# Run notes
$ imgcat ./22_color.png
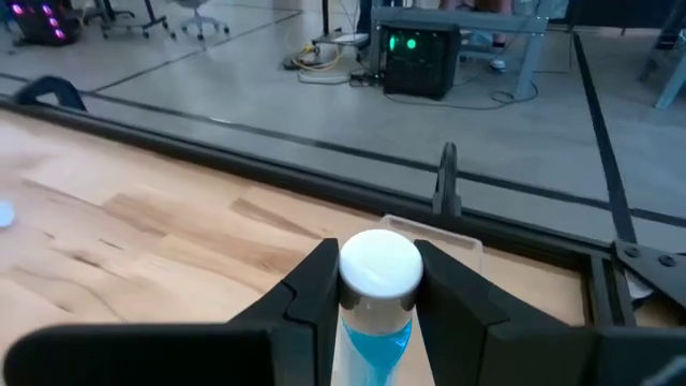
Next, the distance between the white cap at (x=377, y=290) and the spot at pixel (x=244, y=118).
Approximately 2549 mm.
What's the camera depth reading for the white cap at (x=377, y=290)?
86 mm from the camera.
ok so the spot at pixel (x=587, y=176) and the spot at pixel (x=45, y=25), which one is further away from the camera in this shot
That would be the spot at pixel (x=45, y=25).
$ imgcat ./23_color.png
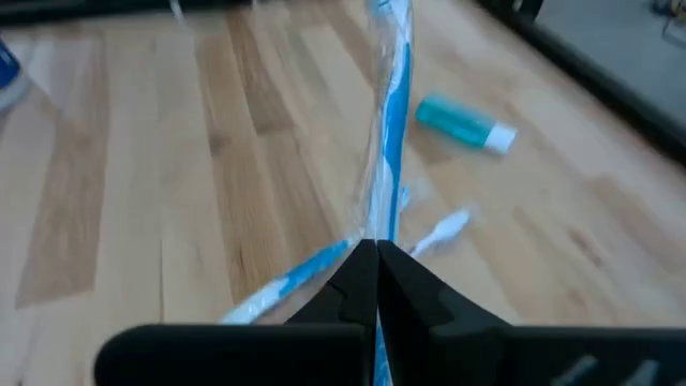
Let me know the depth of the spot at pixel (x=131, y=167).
Roughly 300 mm.
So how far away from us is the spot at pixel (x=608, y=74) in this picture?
375 mm.
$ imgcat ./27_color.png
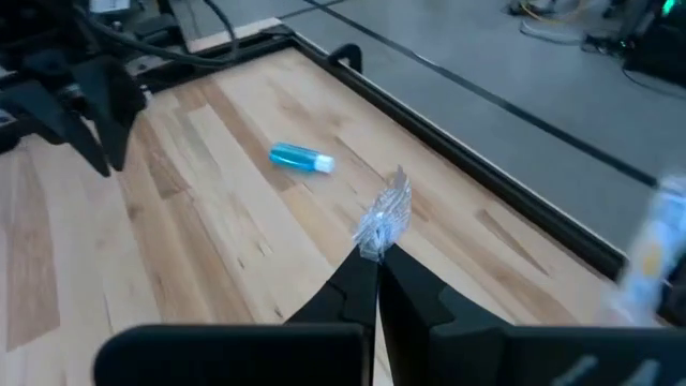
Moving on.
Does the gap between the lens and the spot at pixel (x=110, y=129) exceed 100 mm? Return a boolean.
True
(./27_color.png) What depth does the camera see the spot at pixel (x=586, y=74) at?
I'd estimate 2308 mm.
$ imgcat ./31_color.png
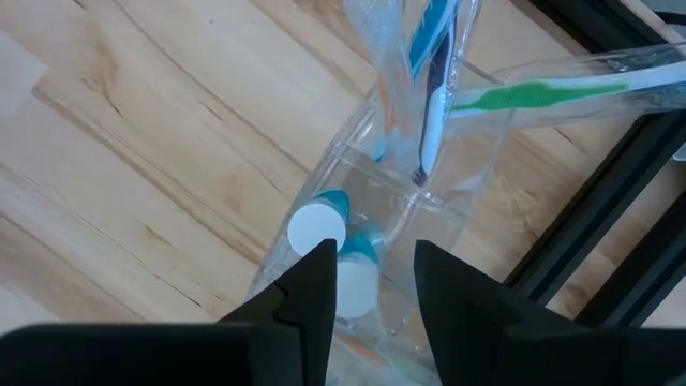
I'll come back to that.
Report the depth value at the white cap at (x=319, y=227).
135 mm or so.
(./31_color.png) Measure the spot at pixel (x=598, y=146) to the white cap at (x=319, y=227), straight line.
Looks like 206 mm.
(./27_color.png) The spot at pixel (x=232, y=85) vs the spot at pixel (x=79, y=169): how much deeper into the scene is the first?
About 146 mm.
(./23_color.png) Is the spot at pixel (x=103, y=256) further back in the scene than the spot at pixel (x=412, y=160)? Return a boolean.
False
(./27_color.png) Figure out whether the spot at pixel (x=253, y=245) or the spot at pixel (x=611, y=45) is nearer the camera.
Should be the spot at pixel (x=253, y=245).
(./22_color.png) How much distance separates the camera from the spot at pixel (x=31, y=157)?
That's 409 mm.
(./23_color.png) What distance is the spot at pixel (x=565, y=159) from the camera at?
Estimated at 319 mm.
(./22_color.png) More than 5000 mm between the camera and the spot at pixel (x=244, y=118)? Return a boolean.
False
